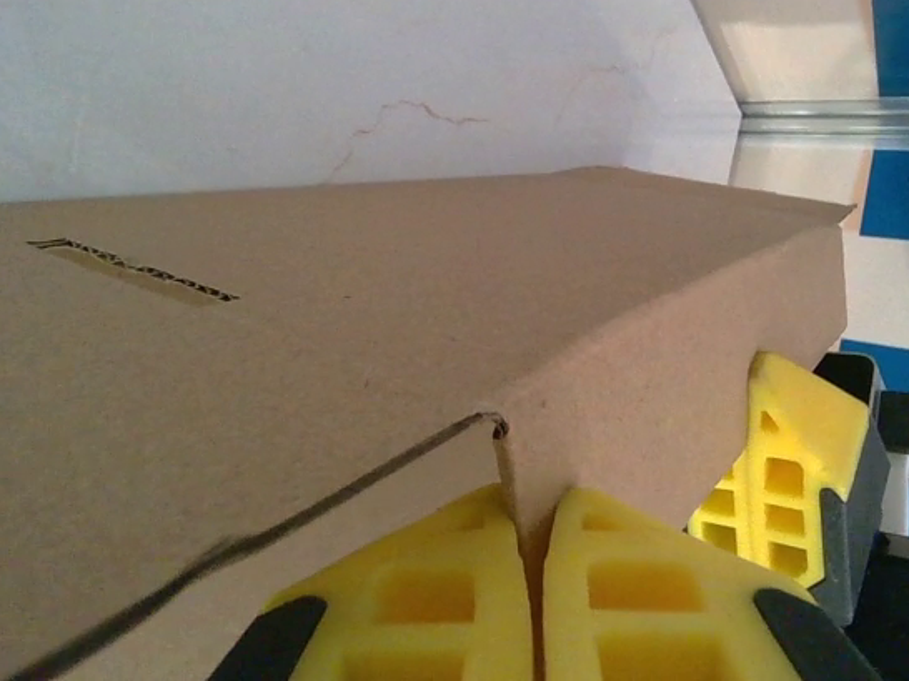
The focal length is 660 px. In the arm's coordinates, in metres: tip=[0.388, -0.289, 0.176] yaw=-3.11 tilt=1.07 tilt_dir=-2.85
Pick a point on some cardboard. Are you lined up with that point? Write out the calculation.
Cardboard: pixel (218, 355)
Spot straight below the gripper: (27, 356)
Offset right in the picture ~ -0.018 m, after correcting for the viewing angle (in raw pixels, the point is right of the landing spot)
Offset up in the picture ~ 0.025 m
Picture right, in the arm's axes = (cos(yaw), sin(yaw)) = (cos(-3.11), sin(-3.11)) = (-1.000, -0.032)
Picture up, in the arm's axes = (-sin(yaw), cos(yaw)) = (0.032, -1.000)
Move = offset right * picture right + offset up * picture up = -0.018 * (-1.000, -0.032) + 0.025 * (0.032, -1.000) = (0.019, -0.024) m
Goal = tip + move = (0.388, -0.289) + (0.019, -0.024) = (0.407, -0.313) m
Length of the move = sqrt(0.019**2 + (-0.024)**2) = 0.031 m
Lined up (within 0.02 m)? 0.031 >= 0.02, so no
